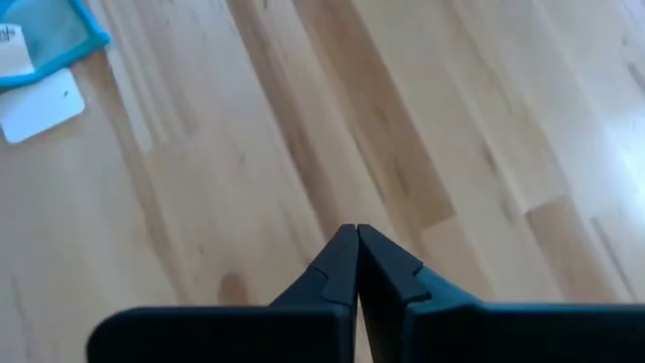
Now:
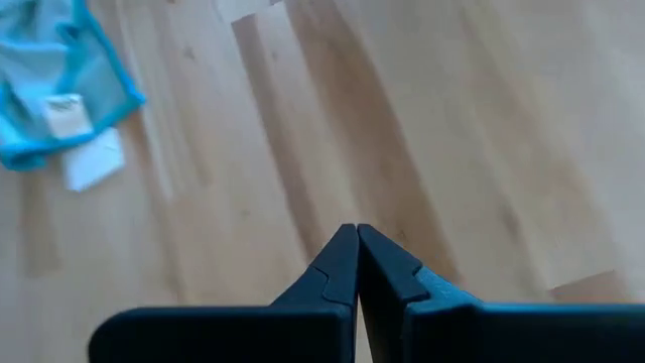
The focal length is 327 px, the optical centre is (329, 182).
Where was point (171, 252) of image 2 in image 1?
[153, 206]
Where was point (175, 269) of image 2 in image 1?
[159, 225]
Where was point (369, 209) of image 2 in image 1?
[368, 148]
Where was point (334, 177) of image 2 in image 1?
[332, 122]
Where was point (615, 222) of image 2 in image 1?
[564, 155]
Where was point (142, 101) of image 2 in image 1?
[107, 41]
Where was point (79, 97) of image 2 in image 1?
[19, 28]
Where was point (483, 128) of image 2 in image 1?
[461, 79]
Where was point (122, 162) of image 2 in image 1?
[81, 108]
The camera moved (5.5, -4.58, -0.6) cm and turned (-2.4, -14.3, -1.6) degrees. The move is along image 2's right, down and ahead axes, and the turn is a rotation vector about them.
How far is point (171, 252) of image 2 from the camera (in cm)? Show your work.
In image 1: (153, 206)
Lens distortion: small
Without the rotation = (153, 206) rotated by (2.4, 14.3, 1.6) degrees = (247, 187)
Shift in x = 247 - 171 = 76 px
Pixels from centre = 247 - 329 = -82 px
Depth = (focal length * move right - pixels from centre * move ahead) / shift = (327 * 5.5 - (-82) * (-0.6)) / 76 = (1798.5 - 49.2) / 76 = 1749.3 / 76 = 23.0 cm
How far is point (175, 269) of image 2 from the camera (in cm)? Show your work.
In image 1: (159, 225)
Lens distortion: small
Without the rotation = (159, 225) rotated by (2.4, 14.3, 1.6) degrees = (252, 205)
Shift in x = 252 - 175 = 77 px
Pixels from centre = 252 - 329 = -77 px
Depth = (focal length * move right - pixels from centre * move ahead) / shift = (327 * 5.5 - (-77) * (-0.6)) / 77 = (1798.5 - 46.2) / 77 = 1752.3 / 77 = 22.8 cm
